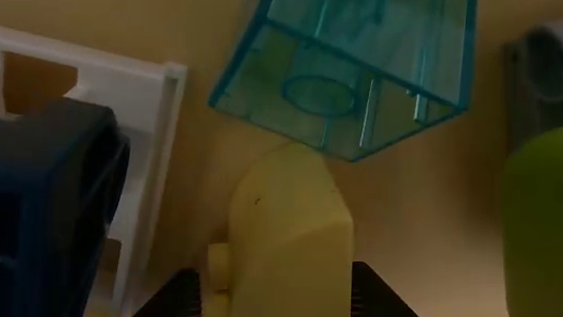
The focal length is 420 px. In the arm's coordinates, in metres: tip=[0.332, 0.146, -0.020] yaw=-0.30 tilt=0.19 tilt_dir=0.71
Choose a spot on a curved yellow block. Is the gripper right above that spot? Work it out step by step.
Curved yellow block: pixel (290, 260)
Spot straight below the gripper: (274, 288)
Gap right in the image ≈ 0.000 m
Gap up in the image ≈ 0.022 m
Image right, in the arm's axes = (cos(yaw), sin(yaw)) = (cos(-0.30), sin(-0.30)) = (0.955, -0.296)
Image up, in the arm's axes = (-sin(yaw), cos(yaw)) = (0.296, 0.955)
Move = gap right · image right + gap up · image up = 0.000 · (0.955, -0.296) + 0.022 · (0.296, 0.955) = (0.007, 0.021) m
New position = tip + move = (0.332, 0.146) + (0.007, 0.021) = (0.339, 0.167) m
Distance to move = √(0.007² + 0.021²) = 0.022 m
Lined up (within 0.02 m)? 0.022 ≥ 0.02, so no
